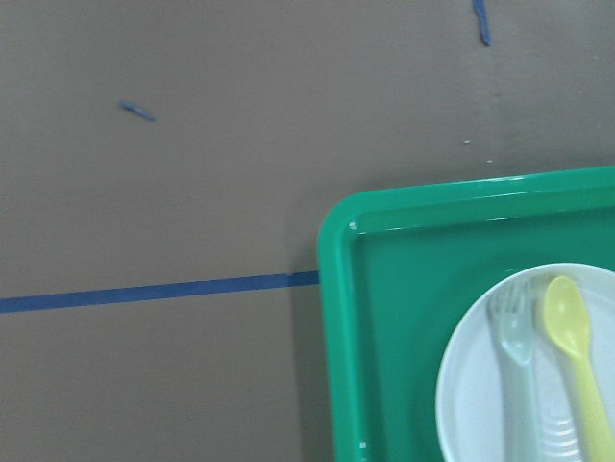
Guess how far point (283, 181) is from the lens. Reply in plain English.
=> The photo places point (283, 181) at a depth of 34.3cm.
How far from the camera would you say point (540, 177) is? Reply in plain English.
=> The distance between the lens and point (540, 177) is 30.2cm.
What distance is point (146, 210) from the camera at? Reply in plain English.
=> Point (146, 210) appears at a camera distance of 34.4cm.
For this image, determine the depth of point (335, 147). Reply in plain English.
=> The photo places point (335, 147) at a depth of 34.3cm.
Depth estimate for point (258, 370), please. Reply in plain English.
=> The range from the camera to point (258, 370) is 33.0cm.
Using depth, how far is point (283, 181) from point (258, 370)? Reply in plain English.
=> Measured point to point, point (283, 181) and point (258, 370) are 14.2cm apart.
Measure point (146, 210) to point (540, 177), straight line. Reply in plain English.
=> Straight-line distance, point (146, 210) to point (540, 177): 28.5cm.
